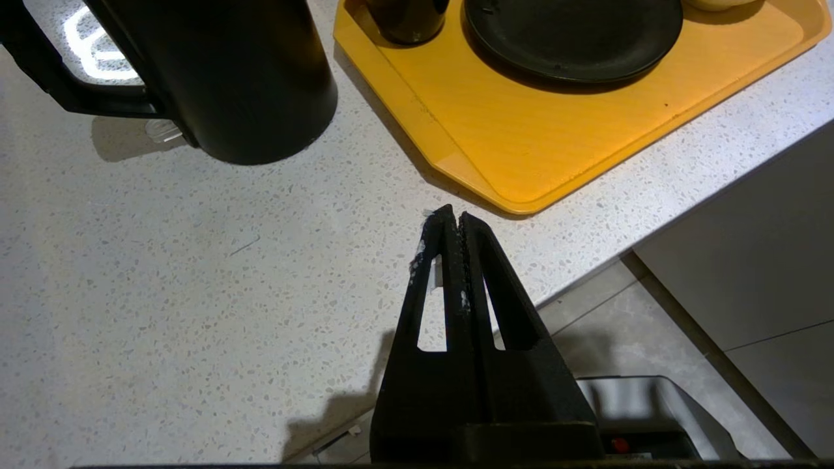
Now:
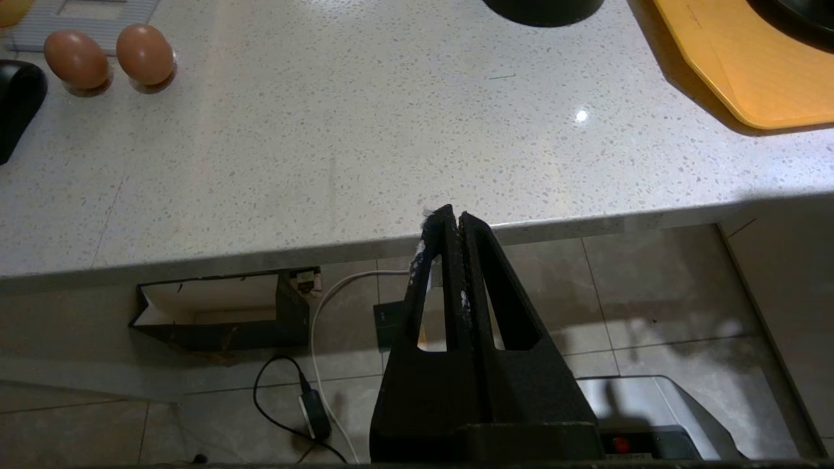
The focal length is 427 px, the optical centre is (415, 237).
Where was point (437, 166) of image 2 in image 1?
[192, 407]
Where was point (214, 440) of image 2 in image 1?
out of view
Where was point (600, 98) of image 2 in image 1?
[361, 232]
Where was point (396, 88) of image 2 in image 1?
[118, 313]
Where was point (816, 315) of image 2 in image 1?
[678, 249]
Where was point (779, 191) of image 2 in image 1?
[569, 277]
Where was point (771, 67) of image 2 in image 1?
[522, 128]
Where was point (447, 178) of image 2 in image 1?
[208, 421]
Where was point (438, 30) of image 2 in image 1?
[156, 209]
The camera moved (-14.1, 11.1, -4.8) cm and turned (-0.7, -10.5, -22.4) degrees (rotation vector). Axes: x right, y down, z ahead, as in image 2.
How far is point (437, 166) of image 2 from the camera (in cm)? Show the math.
Same point in image 1: (192, 407)
Lens distortion: small
With the camera's turn undone = (192, 407) rotated by (0.7, 10.5, 22.4) degrees = (241, 312)
Parallax in x = 241 - 437 = -196 px
Pixels from centre = 241 - 415 = -174 px
Depth = (focal length * move right - pixels from centre * move ahead) / parallax = (427 * (-14.1) - (-174) * (-4.8)) / (-196) = (-6020.7 - 835.2) / (-196) = -6855.9 / (-196) = 35.0 cm
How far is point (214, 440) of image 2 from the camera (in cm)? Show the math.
Same point in image 1: out of view, so can't triangulate
Estimated depth ≈ 103.2 cm
